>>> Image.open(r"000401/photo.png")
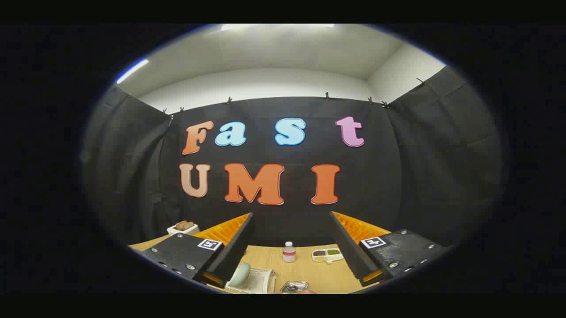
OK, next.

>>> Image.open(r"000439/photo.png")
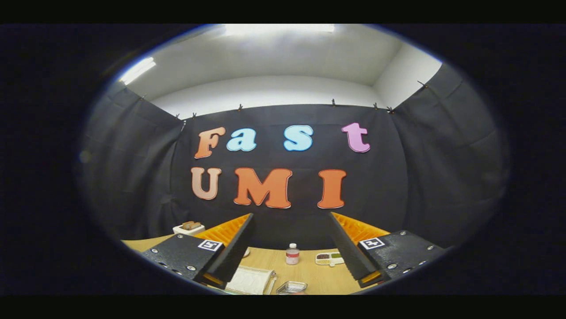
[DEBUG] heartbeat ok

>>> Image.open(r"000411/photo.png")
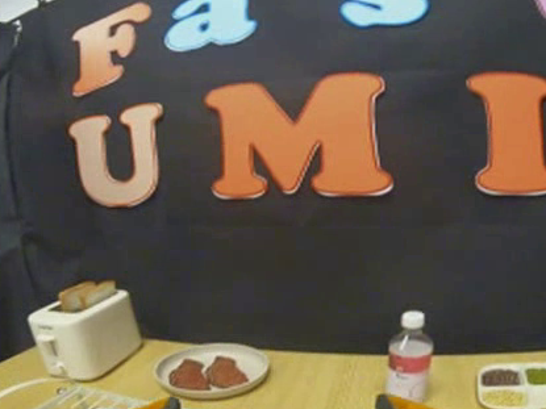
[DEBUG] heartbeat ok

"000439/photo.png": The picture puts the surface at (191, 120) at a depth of 1219 millimetres.
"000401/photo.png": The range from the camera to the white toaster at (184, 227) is 667 millimetres.
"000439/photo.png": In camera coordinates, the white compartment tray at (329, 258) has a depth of 598 millimetres.
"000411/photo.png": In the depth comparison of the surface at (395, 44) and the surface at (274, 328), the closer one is the surface at (395, 44).
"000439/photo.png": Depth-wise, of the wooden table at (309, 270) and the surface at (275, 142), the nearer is the wooden table at (309, 270).
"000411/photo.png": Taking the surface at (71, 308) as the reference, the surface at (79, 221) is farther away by 493 millimetres.
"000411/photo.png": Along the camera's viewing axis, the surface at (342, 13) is 868 millimetres out.
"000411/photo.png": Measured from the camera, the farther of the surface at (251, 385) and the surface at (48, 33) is the surface at (48, 33).
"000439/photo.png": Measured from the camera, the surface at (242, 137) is 1065 millimetres away.
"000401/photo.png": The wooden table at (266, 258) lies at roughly 622 millimetres from the camera.
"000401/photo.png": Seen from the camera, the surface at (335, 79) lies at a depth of 1233 millimetres.
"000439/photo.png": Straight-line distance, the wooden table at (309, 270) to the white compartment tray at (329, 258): 143 millimetres.
